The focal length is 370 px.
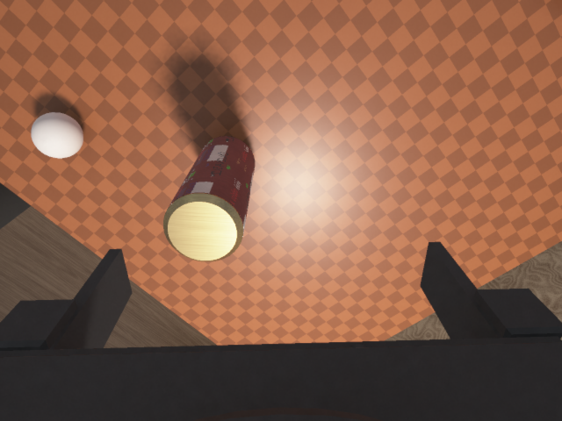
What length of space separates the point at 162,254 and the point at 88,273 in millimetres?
1154

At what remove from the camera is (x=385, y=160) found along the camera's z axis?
0.36 metres

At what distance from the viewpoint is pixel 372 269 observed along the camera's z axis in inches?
16.52

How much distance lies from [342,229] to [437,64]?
179 millimetres

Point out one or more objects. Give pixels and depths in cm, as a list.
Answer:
- can [212, 202]: 23.1 cm
- ball [57, 135]: 30.9 cm

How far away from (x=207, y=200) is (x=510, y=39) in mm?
286

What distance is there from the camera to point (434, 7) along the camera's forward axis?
0.30 metres

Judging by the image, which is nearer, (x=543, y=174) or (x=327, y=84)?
(x=327, y=84)

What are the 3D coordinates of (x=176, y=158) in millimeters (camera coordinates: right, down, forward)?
(-102, -51, 357)

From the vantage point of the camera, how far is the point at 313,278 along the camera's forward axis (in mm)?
426

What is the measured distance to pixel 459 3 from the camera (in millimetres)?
296

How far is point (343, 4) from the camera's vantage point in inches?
11.67

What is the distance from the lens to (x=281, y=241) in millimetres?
402

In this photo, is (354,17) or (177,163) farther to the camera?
(177,163)

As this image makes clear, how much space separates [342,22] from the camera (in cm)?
30.2

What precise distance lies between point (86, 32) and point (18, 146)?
0.439 feet

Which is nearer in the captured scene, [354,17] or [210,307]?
[354,17]

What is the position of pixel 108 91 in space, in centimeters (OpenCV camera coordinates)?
(-15.4, -10.6, 32.8)
